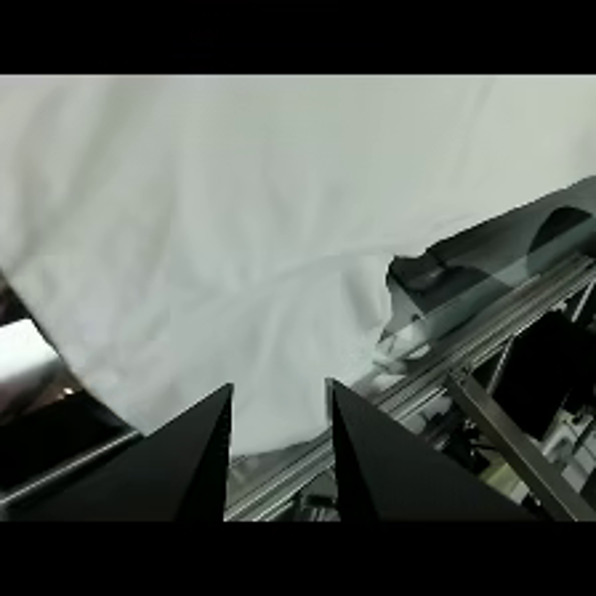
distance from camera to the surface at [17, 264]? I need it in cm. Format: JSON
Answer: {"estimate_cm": 23.9}
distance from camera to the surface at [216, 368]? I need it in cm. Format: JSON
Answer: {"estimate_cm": 35.0}
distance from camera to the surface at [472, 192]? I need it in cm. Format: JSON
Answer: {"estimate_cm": 47.7}
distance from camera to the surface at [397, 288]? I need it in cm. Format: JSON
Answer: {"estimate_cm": 51.7}
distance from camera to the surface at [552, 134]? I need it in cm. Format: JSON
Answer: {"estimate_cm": 52.9}
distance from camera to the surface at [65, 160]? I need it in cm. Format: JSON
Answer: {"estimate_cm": 23.1}
